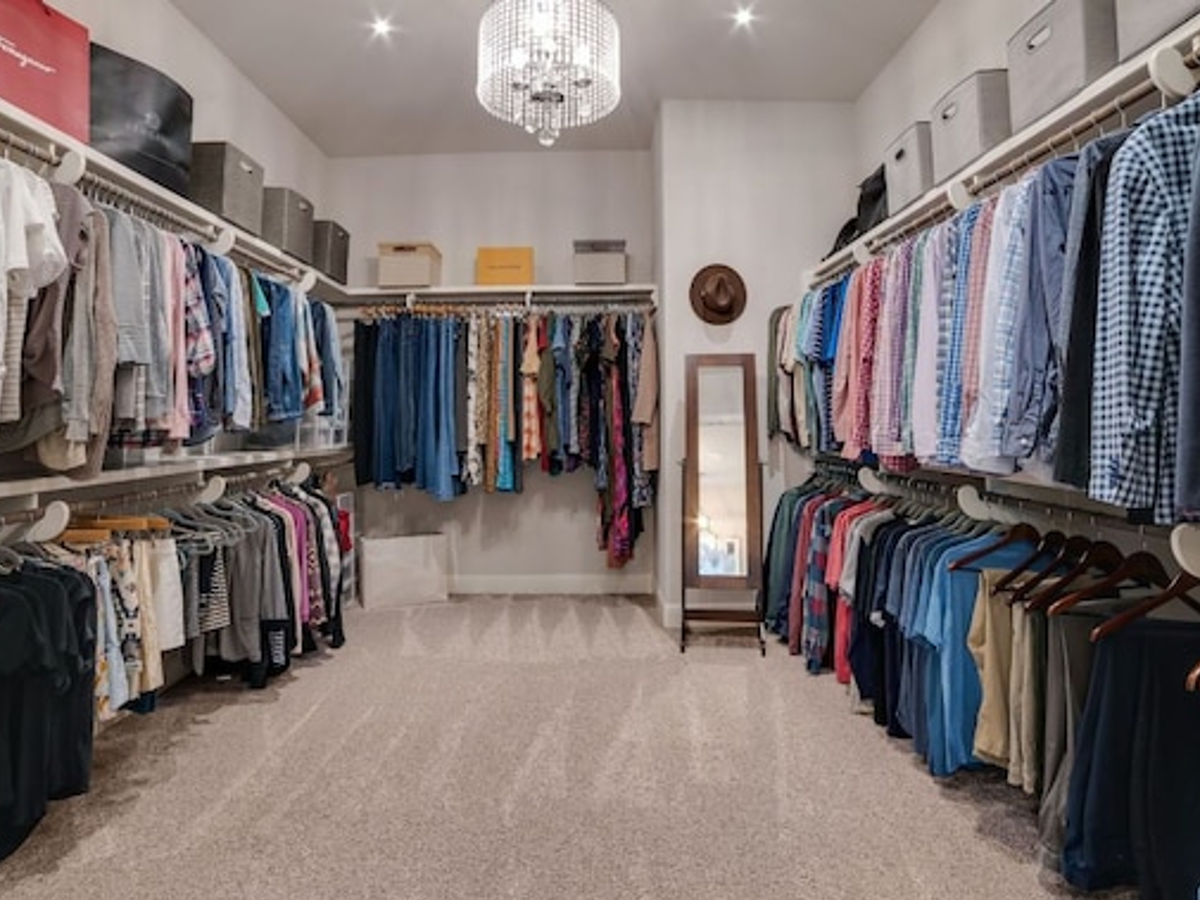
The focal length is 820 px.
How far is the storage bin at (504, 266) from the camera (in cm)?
475.8
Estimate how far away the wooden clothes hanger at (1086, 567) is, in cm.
194.9
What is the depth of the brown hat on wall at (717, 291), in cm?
418.8
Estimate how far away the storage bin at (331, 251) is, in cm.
443.4
